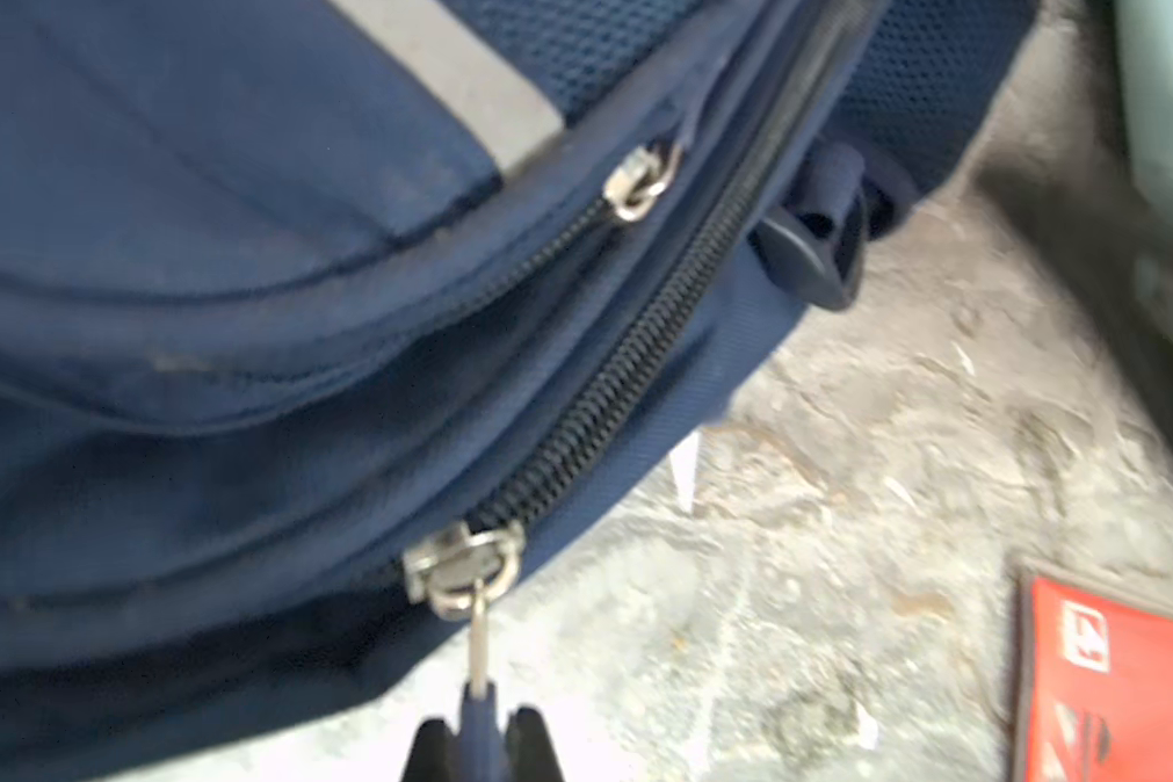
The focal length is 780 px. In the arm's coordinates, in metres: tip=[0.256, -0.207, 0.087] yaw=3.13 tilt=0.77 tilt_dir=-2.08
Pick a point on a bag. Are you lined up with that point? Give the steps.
Bag: at (123, 58)
Where the gripper would land if lowered straight down: (314, 636)
Gap right in the picture ~ -0.044 m
Gap up in the picture ~ 0.066 m
Picture right, in the arm's axes = (cos(yaw), sin(yaw)) = (cos(3.13), sin(3.13)) = (-1.000, 0.012)
Picture up, in the arm's axes = (-sin(yaw), cos(yaw)) = (-0.012, -1.000)
Move = gap right * picture right + gap up * picture up = -0.044 * (-1.000, 0.012) + 0.066 * (-0.012, -1.000) = (0.043, -0.067) m
New position = tip + move = (0.256, -0.207) + (0.043, -0.067) = (0.299, -0.274) m
Length of the move = sqrt(0.043**2 + (-0.067)**2) = 0.080 m
Lined up (within 0.02 m)? 0.080 >= 0.02, so no
